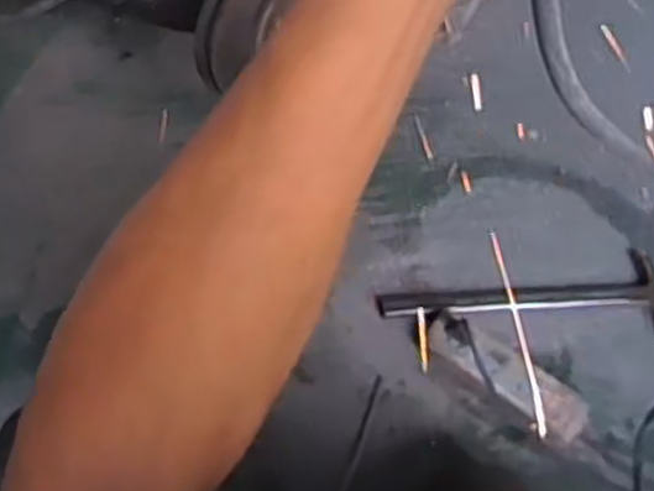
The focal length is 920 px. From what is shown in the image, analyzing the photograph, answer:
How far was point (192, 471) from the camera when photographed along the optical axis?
335 mm

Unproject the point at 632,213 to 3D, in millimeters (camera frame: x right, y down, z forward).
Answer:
(357, -45, 1193)

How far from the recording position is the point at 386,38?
0.323 metres

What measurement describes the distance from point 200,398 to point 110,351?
0.122 ft

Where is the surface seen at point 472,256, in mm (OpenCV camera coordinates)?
(165, 9, 1153)

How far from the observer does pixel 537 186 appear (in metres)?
1.197

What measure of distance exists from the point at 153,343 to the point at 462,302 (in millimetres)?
816

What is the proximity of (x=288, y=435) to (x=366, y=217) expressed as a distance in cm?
27.9

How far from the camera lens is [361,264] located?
1.103m

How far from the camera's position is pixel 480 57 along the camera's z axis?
1.209 meters

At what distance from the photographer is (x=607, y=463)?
1.042 m

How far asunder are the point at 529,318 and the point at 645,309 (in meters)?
0.129

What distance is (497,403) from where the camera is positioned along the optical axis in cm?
105.2

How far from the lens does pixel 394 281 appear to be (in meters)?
1.117

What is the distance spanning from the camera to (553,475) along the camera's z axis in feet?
3.407

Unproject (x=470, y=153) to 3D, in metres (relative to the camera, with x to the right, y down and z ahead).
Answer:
(0.174, -0.121, 1.217)
